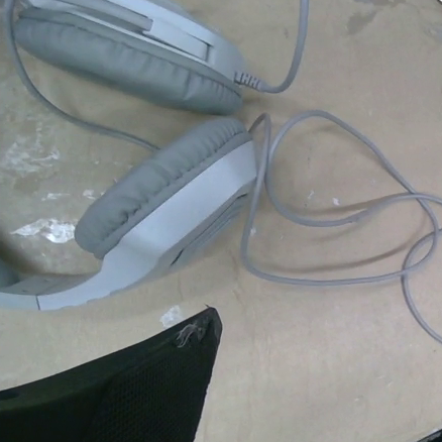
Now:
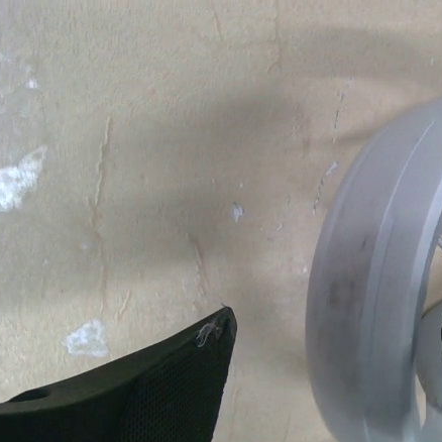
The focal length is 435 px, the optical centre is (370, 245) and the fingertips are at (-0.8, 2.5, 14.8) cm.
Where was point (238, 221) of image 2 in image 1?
[254, 236]
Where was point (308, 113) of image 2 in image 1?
[290, 163]
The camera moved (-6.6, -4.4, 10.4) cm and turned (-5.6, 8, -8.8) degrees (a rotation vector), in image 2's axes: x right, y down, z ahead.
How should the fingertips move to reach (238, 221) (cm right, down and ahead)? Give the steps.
Same point in image 1: (254, 236)
Lens distortion: small
With the camera's turn undone = (254, 236) rotated by (5.6, -8, 8.8) degrees = (191, 168)
Shift in y = 168 - 221 = -53 px
Pixels from centre = 168 - 245 = -77 px
Depth = (focal length · move down - pixels from centre · move ahead) / shift = (435 · (-4.4) - (-77) · 10.4) / (-53) = (-1914 - (-800.8)) / (-53) = -1113.2 / (-53) = 21.0 cm
Right of the camera = (x - centre x) · depth / focal length = (238 - 370) · 21.0 / 435 = -6.4 cm
Down from the camera = (y - centre y) · depth / focal length = (221 - 245) · 21.0 / 435 = -1.2 cm
From the fingertips = (right, down, depth) - fingertips = (-6.4, -1.2, 21.0) - (-0.8, 2.5, 14.8) = (-5.6, -3.7, 6.2) cm
Between the fingers? no
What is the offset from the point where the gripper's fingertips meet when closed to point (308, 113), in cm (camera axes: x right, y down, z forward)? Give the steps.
Same point in image 1: (290, 163)
Lens distortion: small
With the camera's turn undone = (290, 163) rotated by (5.6, -8, 8.8) degrees = (240, 97)
Shift in x = 240 - 308 = -68 px
Pixels from centre = 240 - 370 = -130 px
Depth = (focal length · move right - pixels from centre · move ahead) / shift = (435 · (-6.6) - (-130) · 10.4) / (-68) = (-2871 - (-1352)) / (-68) = -1519 / (-68) = 22.3 cm
Right of the camera = (x - centre x) · depth / focal length = (308 - 370) · 22.3 / 435 = -3.2 cm
Down from the camera = (y - centre y) · depth / focal length = (113 - 245) · 22.3 / 435 = -6.8 cm
From the fingertips = (right, down, depth) - fingertips = (-3.2, -6.8, 22.3) - (-0.8, 2.5, 14.8) = (-2.4, -9.3, 7.5) cm
Between the fingers? no
